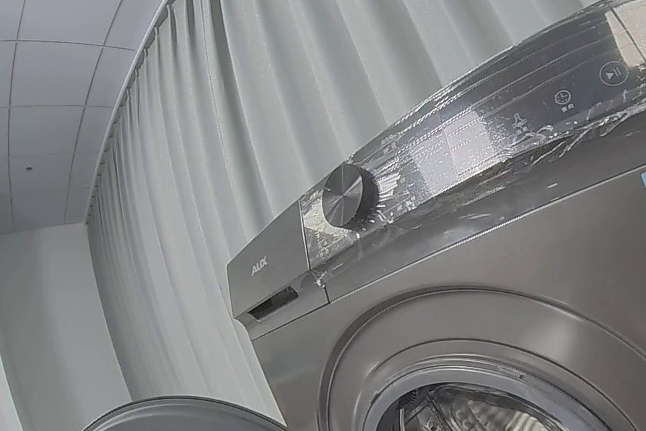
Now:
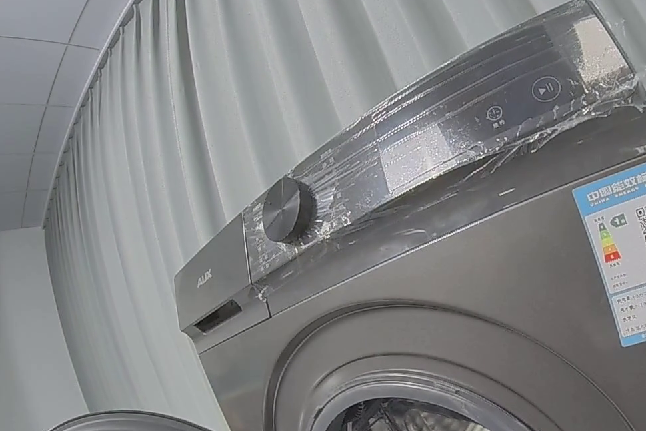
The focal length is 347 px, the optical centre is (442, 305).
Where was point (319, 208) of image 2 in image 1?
[382, 193]
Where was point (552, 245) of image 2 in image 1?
[621, 228]
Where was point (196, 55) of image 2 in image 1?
[234, 51]
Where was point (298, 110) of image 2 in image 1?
[340, 101]
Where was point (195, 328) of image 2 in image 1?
[248, 315]
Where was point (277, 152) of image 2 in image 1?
[321, 143]
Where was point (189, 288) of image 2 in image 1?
[243, 276]
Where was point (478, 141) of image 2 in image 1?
[547, 124]
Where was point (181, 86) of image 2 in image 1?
[220, 82]
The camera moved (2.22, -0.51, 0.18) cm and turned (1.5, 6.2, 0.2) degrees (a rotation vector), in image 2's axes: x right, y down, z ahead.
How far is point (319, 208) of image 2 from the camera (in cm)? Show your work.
Same point in image 1: (382, 193)
Lens distortion: too large to triangulate
Depth by eye: about 28.4 cm
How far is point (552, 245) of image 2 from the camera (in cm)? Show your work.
Same point in image 1: (621, 228)
Lens distortion: too large to triangulate
Depth by eye: about 22.4 cm
